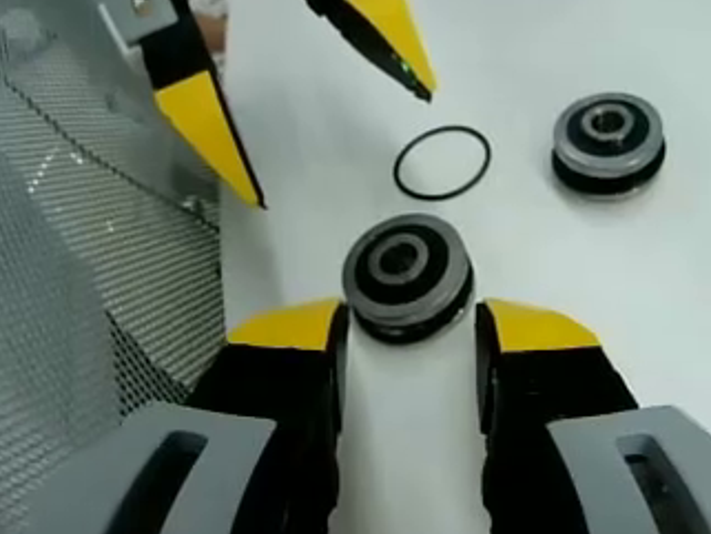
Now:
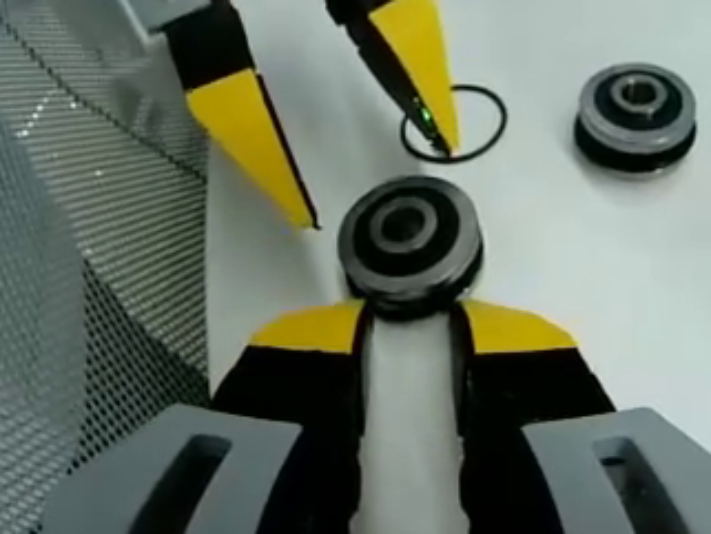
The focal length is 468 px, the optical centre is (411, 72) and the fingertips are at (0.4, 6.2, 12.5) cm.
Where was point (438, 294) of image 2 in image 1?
[435, 317]
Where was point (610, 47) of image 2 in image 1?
[581, 76]
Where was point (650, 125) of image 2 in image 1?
[620, 150]
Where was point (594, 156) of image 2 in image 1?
[571, 183]
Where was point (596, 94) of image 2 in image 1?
[568, 126]
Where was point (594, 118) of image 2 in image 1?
[568, 149]
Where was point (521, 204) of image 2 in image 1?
[506, 231]
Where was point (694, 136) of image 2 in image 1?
[664, 154]
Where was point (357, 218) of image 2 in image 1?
[358, 255]
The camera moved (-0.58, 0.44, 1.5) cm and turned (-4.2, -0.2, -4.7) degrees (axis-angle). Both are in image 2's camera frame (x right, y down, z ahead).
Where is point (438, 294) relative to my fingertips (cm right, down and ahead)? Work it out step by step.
Match in image 1: (435, 317)
Lens distortion: too large to triangulate
Depth: about 11.4 cm
Right of the camera: about 0.7 cm
Down from the camera: about 5.9 cm
Offset = (right, down, depth) - fingertips = (0.7, 5.9, 11.4) - (0.4, 6.2, 12.5) = (0.3, -0.3, -1.1) cm
Between the fingers? yes
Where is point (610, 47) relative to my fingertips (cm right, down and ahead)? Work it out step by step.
Match in image 1: (581, 76)
Lens distortion: too large to triangulate
Depth: about 20.0 cm
Right of the camera: about 9.1 cm
Down from the camera: about -1.1 cm
Offset = (right, down, depth) - fingertips = (9.1, -1.1, 20.0) - (0.4, 6.2, 12.5) = (8.7, -7.3, 7.5) cm
Between the fingers? no
